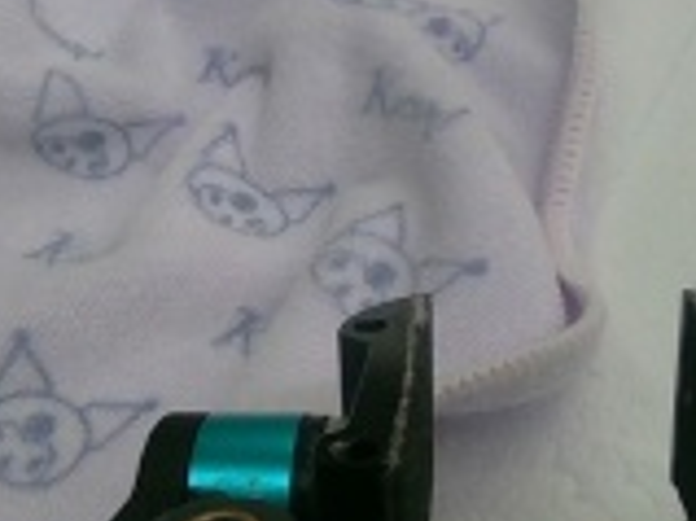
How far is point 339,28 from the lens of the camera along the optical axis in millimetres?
215

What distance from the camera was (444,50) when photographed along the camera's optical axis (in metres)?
0.215

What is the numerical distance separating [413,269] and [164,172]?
0.058 metres

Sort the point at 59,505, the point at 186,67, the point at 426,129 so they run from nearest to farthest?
the point at 59,505 < the point at 426,129 < the point at 186,67

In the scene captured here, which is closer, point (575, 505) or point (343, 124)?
point (575, 505)

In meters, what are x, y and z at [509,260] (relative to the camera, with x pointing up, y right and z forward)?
(0.000, 0.029, 0.167)

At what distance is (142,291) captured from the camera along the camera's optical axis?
173mm

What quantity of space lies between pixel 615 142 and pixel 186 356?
4.12 inches

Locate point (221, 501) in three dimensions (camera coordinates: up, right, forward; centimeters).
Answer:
(-1.8, -0.9, 7.2)

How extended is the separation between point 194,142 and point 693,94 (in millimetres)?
114

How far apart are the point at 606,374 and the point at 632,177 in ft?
0.177

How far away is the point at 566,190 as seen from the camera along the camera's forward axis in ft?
0.623

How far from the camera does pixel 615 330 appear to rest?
0.559ft

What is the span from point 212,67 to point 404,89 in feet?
0.151

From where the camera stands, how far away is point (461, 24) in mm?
225

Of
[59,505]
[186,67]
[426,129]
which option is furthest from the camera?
[186,67]

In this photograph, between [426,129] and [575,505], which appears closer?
[575,505]

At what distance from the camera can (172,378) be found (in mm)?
165

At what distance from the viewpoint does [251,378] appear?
0.161m

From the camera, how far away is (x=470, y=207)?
17.5 centimetres

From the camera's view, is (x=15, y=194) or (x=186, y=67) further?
(x=186, y=67)

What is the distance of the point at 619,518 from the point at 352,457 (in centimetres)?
8.6

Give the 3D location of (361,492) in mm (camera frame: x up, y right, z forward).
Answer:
(-18, 1, 72)
